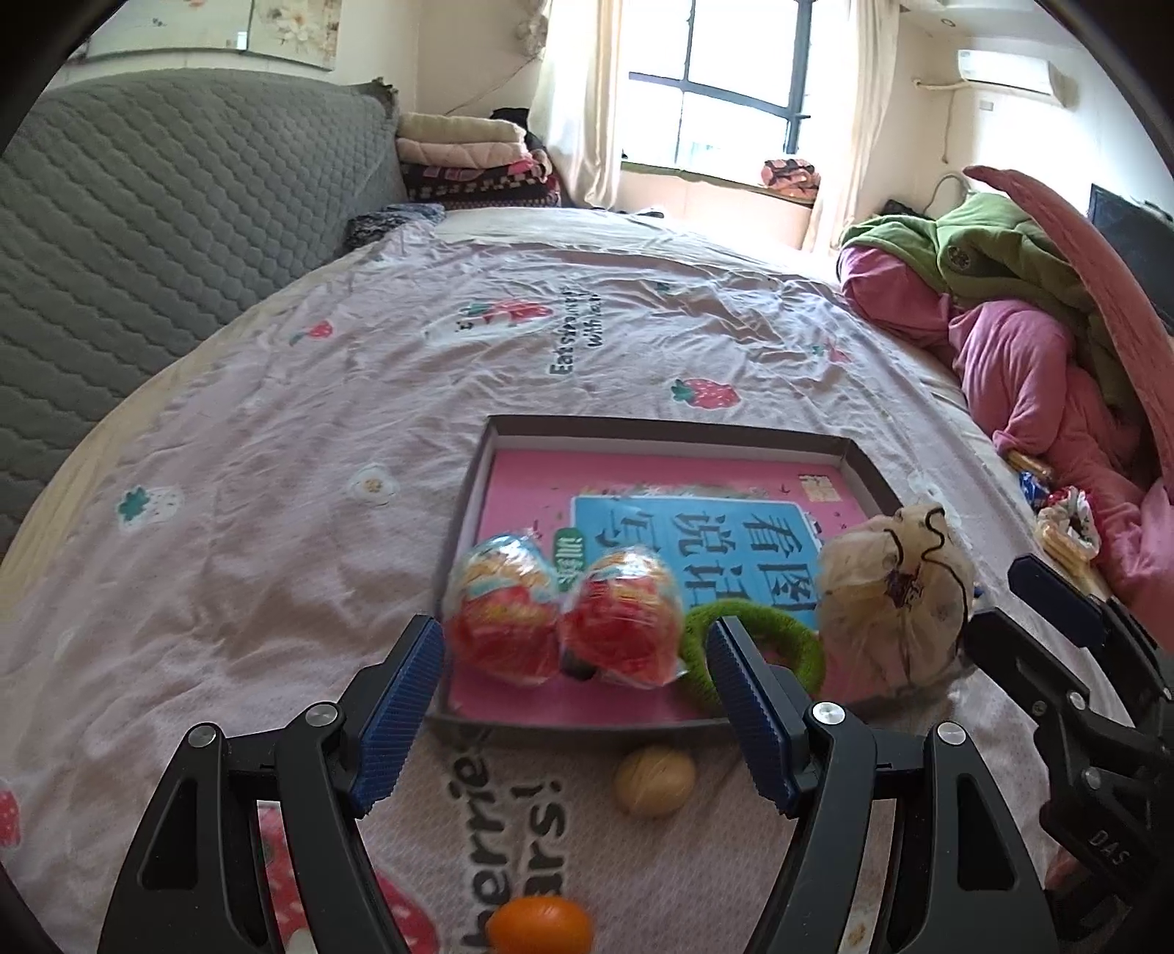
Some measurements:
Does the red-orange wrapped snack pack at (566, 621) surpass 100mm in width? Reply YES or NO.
NO

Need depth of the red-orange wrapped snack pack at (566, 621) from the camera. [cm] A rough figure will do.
19cm

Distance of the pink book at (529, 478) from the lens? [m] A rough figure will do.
0.32m

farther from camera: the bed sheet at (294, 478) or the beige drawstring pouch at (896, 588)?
The bed sheet

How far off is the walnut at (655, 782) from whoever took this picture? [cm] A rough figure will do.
15cm

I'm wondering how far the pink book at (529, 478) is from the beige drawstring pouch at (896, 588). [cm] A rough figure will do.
24cm

